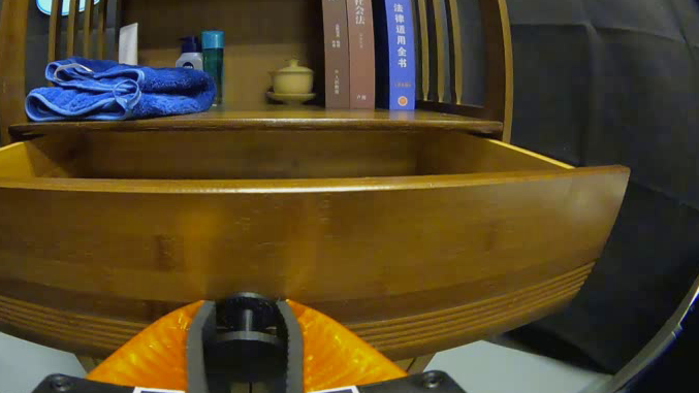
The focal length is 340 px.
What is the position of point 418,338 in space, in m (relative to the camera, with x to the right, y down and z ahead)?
(0.045, 0.093, 0.177)

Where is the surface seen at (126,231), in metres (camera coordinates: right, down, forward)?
(-0.089, 0.019, 0.116)

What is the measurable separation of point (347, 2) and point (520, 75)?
614 mm

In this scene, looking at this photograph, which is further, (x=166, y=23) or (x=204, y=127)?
(x=166, y=23)

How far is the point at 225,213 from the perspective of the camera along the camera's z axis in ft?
0.407

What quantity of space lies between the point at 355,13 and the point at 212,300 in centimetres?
45.8

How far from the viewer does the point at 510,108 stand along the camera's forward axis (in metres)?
0.328

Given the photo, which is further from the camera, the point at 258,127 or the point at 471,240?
the point at 258,127

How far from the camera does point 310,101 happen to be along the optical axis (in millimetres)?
530

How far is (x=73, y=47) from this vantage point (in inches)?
11.75

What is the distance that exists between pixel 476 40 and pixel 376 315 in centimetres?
100.0

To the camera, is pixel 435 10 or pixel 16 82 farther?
pixel 435 10

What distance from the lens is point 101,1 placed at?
34.6 centimetres

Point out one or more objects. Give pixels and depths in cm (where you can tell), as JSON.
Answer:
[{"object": "wooden cabinet", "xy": [253, 234], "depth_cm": 13.1}, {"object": "folded blue towel", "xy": [119, 89], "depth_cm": 24.2}, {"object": "dark round knob", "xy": [247, 336]}]

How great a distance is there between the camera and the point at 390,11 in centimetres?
41.4

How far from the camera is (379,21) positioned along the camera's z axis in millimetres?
433

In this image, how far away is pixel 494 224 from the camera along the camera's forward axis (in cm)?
16.3

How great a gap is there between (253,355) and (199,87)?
35.7cm
